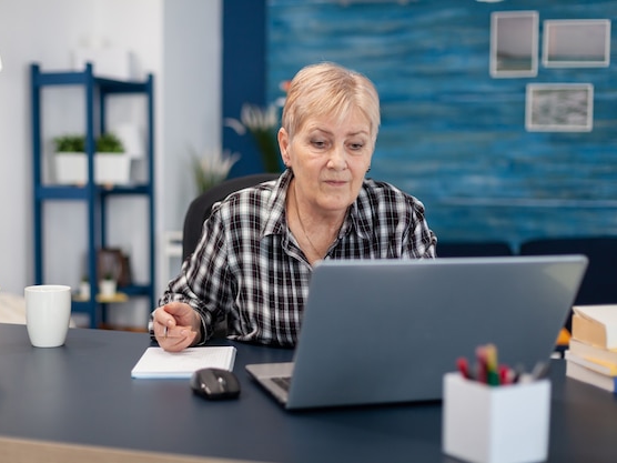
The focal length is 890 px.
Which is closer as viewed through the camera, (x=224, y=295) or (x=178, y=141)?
(x=224, y=295)

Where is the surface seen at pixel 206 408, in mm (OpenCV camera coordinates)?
(-140, 243, 1224)

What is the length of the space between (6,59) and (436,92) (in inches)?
84.6

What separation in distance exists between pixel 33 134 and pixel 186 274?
268 cm

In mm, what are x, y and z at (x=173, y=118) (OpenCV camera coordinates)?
(-716, -601, 4724)

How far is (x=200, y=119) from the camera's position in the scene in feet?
16.3

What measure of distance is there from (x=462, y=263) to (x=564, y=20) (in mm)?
3711

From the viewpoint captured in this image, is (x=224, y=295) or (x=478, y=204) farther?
(x=478, y=204)

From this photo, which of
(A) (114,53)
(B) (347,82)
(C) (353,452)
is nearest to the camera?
(C) (353,452)

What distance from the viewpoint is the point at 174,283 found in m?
1.85

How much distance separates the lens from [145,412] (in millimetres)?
1195

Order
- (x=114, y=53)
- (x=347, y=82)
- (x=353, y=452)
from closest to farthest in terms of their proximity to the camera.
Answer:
(x=353, y=452) < (x=347, y=82) < (x=114, y=53)

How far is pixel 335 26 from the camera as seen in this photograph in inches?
190

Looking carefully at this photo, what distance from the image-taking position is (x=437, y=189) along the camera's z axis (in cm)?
468

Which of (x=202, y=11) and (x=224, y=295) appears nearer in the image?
(x=224, y=295)

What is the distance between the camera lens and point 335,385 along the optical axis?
1176 mm

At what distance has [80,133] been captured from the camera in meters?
4.53

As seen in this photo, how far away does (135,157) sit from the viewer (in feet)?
14.8

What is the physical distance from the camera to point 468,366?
975mm

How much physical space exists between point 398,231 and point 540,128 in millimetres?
2901

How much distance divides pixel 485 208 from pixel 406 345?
3563 millimetres

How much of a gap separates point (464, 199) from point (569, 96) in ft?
2.41

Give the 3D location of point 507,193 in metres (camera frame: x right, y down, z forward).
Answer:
(1.02, -0.19, 4.59)
